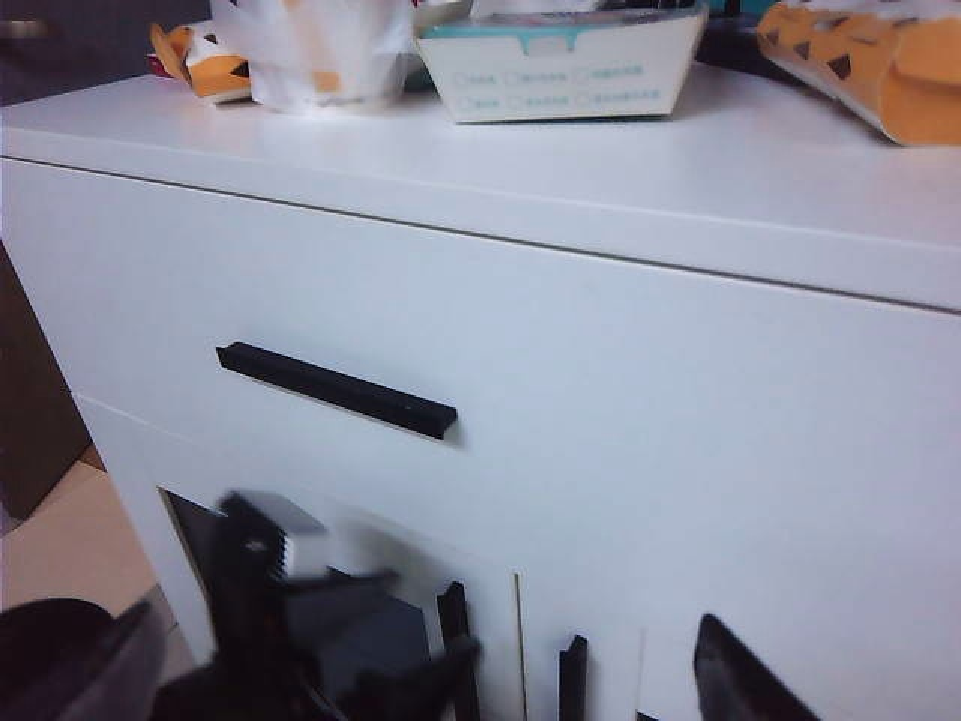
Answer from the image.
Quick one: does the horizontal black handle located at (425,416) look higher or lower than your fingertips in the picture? higher
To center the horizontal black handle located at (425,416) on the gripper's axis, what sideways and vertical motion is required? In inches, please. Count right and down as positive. [-1.0, 4.2]
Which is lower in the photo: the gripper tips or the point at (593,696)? the point at (593,696)
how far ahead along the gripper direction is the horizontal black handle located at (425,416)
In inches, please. 7.6
